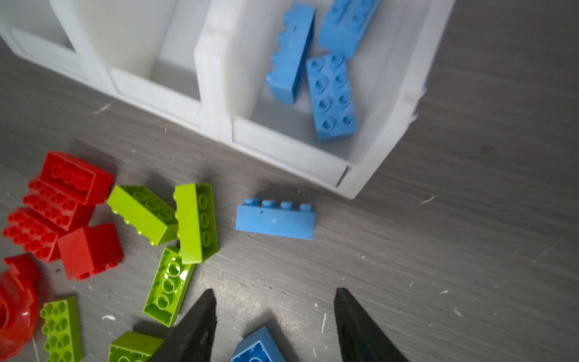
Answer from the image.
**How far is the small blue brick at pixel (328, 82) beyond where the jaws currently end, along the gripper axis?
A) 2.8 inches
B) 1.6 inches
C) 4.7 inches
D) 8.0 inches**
C) 4.7 inches

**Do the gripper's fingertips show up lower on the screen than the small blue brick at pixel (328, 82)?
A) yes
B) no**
A) yes

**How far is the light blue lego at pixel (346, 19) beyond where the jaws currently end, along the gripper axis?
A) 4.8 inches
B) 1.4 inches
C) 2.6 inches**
A) 4.8 inches

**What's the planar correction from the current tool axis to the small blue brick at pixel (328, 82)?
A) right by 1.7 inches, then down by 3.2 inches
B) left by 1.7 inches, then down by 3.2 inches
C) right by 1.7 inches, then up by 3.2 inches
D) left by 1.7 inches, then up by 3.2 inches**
C) right by 1.7 inches, then up by 3.2 inches

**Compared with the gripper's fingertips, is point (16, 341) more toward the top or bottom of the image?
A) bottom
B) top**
A) bottom

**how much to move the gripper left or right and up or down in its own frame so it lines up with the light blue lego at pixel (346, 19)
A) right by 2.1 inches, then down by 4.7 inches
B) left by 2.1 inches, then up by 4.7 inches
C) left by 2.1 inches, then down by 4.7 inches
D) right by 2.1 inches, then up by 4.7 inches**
D) right by 2.1 inches, then up by 4.7 inches

